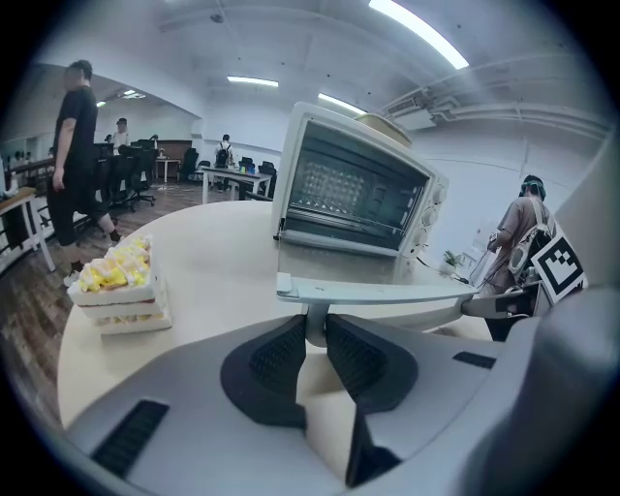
From the viewpoint of this photo, the spot at 232,142 is 132.7 inches away.
The range from the camera to the spot at 426,184 is 11.5 inches.
The front-to-back separation from the spot at 282,195 back to the spot at 448,268 is 5.2 inches.
A straight line from the spot at 426,184 to the spot at 229,239 would be 18.6 inches long.
The segment joining the spot at 448,268 and the spot at 348,255 has a length of 14.7 inches.
